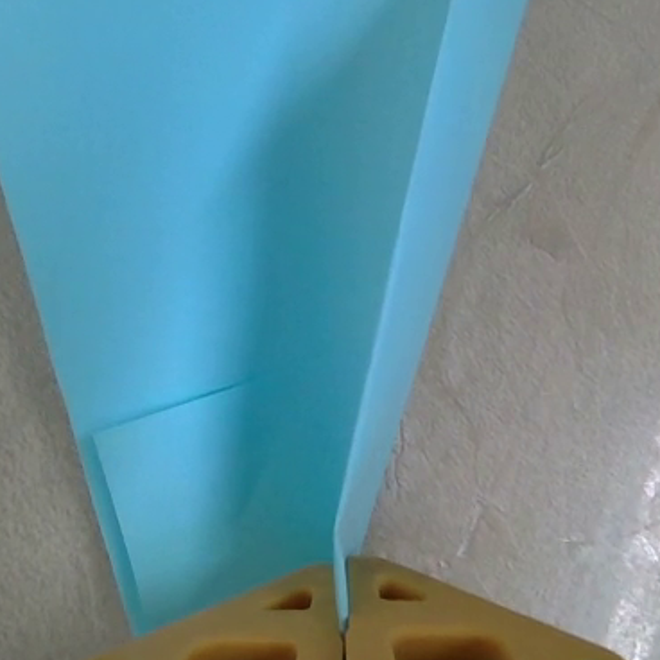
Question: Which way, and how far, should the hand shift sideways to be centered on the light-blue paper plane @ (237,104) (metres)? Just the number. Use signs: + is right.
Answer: -0.017

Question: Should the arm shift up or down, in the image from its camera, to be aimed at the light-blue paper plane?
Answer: up

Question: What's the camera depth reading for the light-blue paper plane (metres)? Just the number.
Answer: 0.115

